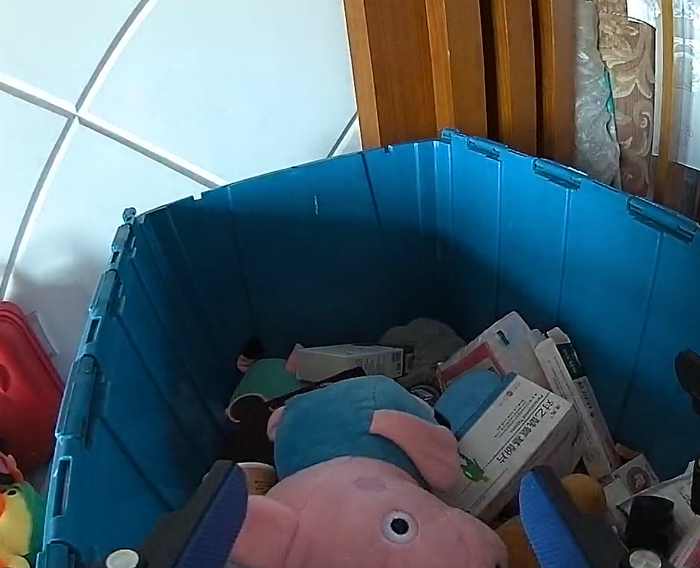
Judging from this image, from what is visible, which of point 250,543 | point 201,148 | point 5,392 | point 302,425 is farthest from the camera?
point 201,148

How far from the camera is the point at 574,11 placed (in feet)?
2.554

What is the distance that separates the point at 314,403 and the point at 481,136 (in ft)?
2.093

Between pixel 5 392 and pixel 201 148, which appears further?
pixel 201 148

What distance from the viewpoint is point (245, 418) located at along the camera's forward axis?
0.398 m

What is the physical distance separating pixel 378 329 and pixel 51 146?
54.5cm

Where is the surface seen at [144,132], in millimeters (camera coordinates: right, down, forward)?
(-303, -232, 605)

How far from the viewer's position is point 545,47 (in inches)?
29.73

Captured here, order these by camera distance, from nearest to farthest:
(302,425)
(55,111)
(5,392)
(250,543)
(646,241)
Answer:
(250,543) < (302,425) < (646,241) < (5,392) < (55,111)

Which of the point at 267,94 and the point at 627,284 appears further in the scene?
the point at 267,94

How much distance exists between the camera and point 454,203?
0.538m

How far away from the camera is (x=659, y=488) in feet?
0.806

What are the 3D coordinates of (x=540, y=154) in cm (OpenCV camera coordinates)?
(39.4, -28.5, 88.1)

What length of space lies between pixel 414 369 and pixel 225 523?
0.464 metres

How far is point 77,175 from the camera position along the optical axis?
1.870ft

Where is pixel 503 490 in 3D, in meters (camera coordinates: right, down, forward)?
(0.103, 0.137, 0.271)

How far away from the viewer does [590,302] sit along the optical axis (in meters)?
0.353

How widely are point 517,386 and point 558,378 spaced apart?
0.057 metres

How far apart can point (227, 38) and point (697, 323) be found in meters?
0.691

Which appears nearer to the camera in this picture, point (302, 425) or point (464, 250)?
point (302, 425)

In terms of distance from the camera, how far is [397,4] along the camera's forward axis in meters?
0.613

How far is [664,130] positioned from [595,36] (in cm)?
38.3

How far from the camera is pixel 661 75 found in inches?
36.42
